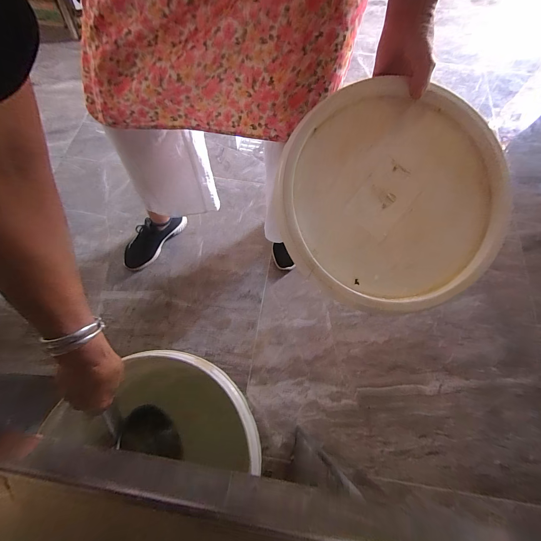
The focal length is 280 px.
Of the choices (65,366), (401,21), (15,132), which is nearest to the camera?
(15,132)

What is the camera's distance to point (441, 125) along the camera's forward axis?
14.88 inches

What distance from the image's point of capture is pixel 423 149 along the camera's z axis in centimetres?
37.9

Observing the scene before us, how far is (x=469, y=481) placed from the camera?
66.4cm

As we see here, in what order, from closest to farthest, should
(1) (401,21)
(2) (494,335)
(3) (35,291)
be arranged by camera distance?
(3) (35,291) < (1) (401,21) < (2) (494,335)

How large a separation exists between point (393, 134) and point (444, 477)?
2.544ft

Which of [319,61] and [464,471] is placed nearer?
[319,61]

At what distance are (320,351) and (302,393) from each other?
0.120 m

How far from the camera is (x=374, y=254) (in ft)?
1.234

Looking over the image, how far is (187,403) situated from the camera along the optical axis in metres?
0.618

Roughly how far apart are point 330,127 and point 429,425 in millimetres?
752

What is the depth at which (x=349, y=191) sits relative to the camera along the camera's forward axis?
37.5 centimetres

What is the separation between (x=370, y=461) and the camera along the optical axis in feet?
2.187

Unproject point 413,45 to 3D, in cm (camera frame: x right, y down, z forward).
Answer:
(17.9, -28.2, 34.8)

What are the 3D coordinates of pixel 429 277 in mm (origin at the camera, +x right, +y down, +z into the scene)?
(212, 9, 371)

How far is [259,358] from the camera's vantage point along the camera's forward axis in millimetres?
759

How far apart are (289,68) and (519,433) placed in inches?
38.74

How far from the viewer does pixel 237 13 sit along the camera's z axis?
1.180 ft

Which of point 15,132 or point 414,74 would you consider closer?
point 15,132

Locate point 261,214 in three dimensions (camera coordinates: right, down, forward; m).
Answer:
(-0.028, -0.184, 0.913)

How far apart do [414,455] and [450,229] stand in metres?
0.602

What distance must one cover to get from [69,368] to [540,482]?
101.8cm

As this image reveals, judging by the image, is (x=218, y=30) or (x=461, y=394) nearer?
(x=218, y=30)
